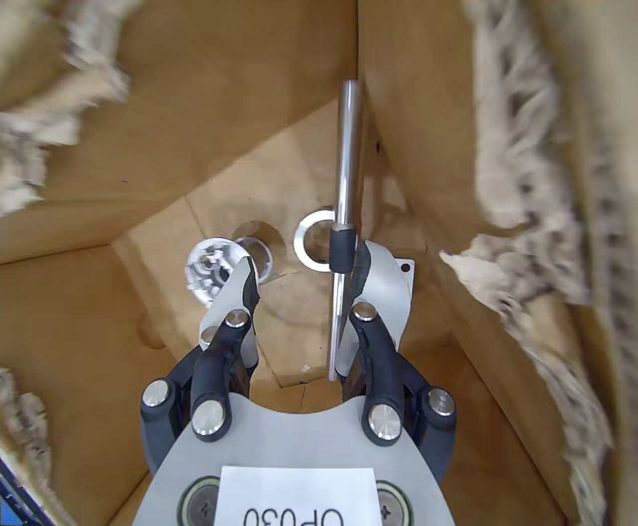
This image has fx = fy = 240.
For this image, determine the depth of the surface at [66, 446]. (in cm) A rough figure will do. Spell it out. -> sixteen centimetres
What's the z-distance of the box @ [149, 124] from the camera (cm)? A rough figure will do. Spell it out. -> eleven centimetres
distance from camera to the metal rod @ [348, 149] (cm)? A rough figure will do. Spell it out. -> fifteen centimetres
